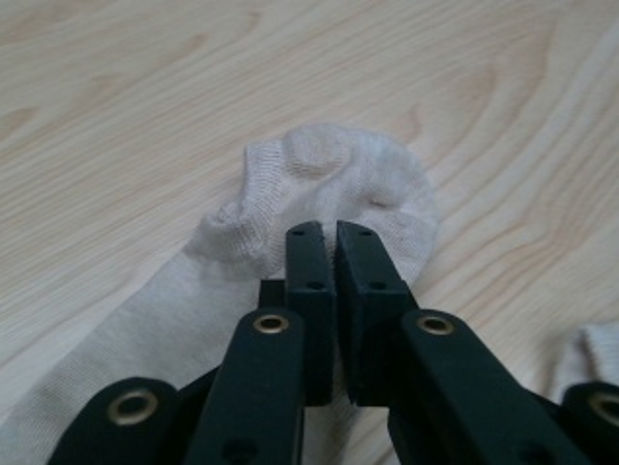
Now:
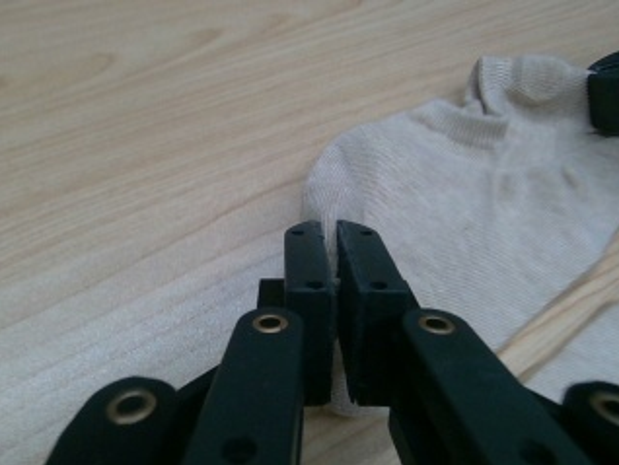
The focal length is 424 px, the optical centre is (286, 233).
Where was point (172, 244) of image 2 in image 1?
out of view
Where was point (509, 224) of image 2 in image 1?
hidden
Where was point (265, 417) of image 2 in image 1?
on the gripper
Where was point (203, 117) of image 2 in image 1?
[1, 232]
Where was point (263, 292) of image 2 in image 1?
on the gripper
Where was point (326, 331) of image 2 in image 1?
on the gripper
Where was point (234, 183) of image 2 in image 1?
[27, 316]
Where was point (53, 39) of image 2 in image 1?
out of view
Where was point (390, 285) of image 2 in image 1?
on the gripper
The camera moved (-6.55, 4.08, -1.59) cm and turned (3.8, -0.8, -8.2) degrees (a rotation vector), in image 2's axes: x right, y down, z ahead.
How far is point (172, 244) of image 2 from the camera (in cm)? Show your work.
In image 1: out of view, so can't triangulate
Depth by eye ≈ 13.3 cm
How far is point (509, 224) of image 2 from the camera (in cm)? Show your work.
In image 1: hidden, so can't triangulate
Depth by eye ≈ 13.8 cm
